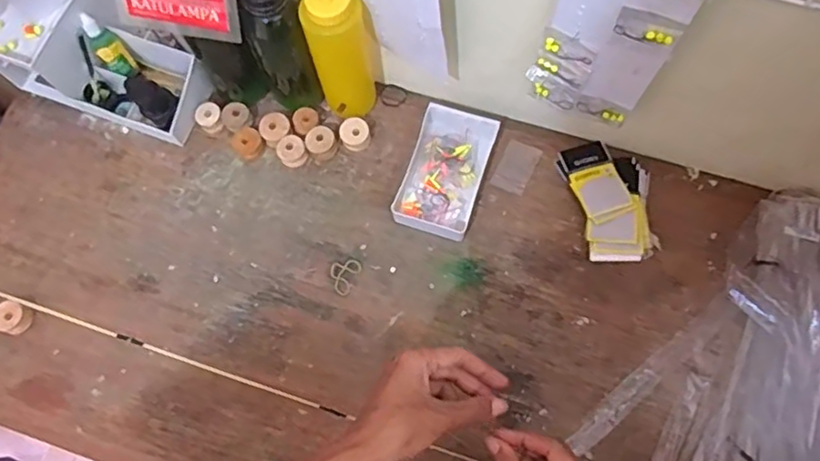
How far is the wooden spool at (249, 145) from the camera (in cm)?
71.7
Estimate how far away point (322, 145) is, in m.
0.700
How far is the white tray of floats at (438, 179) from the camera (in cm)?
69.8
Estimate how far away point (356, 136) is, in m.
0.702
